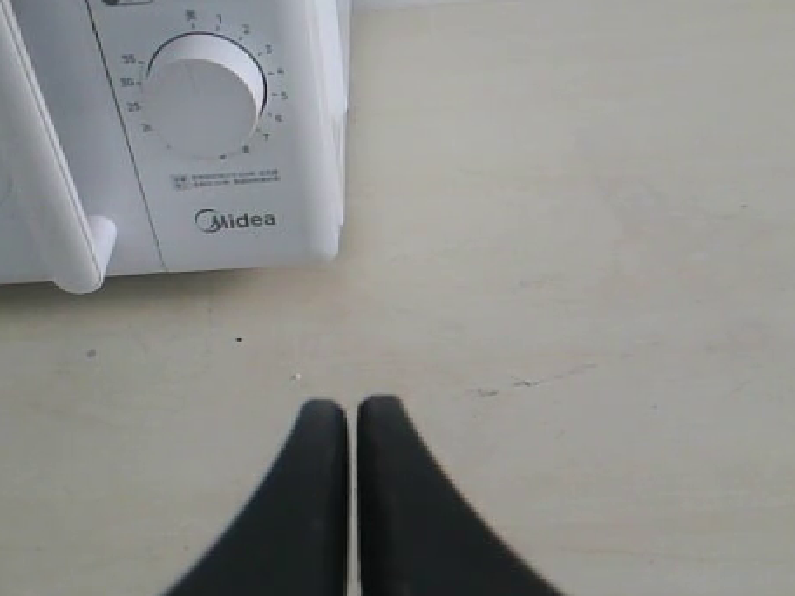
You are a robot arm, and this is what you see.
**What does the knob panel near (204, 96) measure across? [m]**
approximately 0.047 metres

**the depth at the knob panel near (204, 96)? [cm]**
approximately 32.7 centimetres

